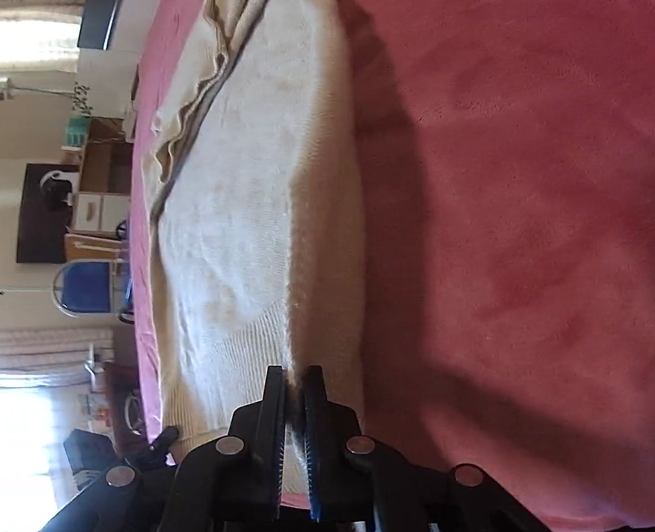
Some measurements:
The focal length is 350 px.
(1) The pink blanket located at x=558, y=168 to pixel x=48, y=171, how far in centimetres?
Solution: 258.7
(2) Depth to the pink blanket located at x=558, y=168, please. [centimetres]
Solution: 8.2
(3) From where the camera stands, is pixel x=385, y=158 or the blue chair located at x=93, y=282 closer?
Solution: pixel x=385, y=158
(4) Tell me how far it is between the blue chair located at x=93, y=282 and pixel x=77, y=125. [centimetres]
Solution: 116.3
(5) camera to pixel x=351, y=296 distance pls
[centimetres]
Solution: 13.4
